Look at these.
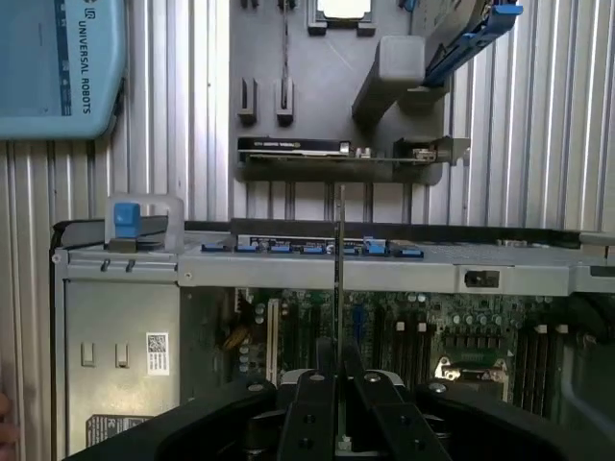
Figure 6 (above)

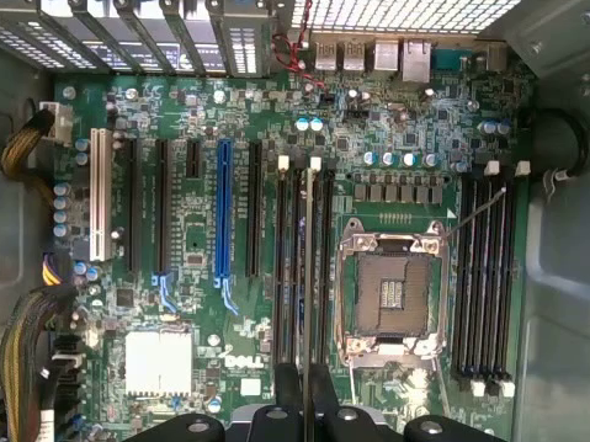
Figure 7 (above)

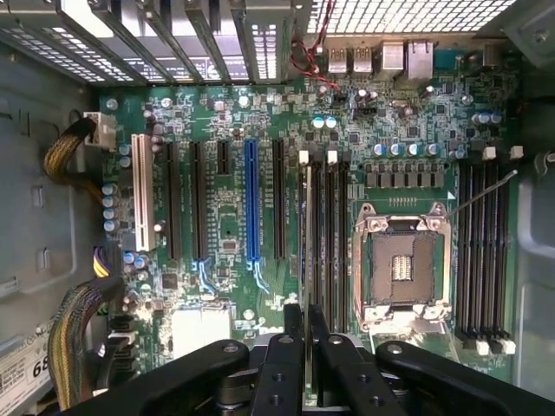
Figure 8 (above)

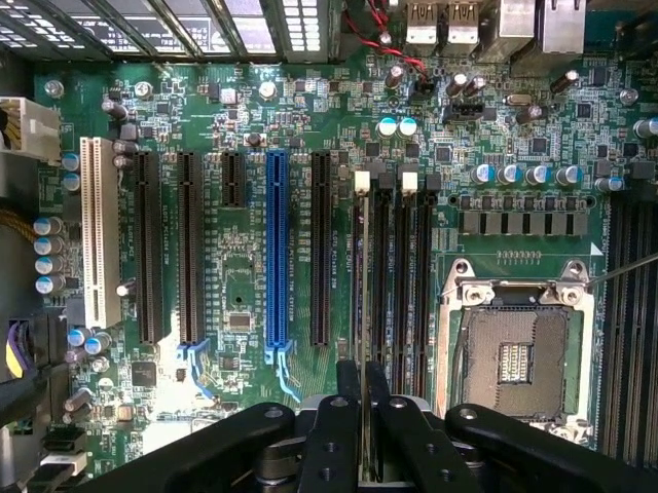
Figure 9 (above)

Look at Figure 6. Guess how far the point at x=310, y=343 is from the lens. 369 mm.
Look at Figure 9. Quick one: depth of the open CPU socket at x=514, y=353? 196 mm.
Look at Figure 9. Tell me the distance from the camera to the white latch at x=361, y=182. 174 mm.
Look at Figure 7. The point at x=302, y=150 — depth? 327 mm.
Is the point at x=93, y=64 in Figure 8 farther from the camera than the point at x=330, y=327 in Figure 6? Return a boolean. False
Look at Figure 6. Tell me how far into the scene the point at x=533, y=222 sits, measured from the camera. 386 mm.
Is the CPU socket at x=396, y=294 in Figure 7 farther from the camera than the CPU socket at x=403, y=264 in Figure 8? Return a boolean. True
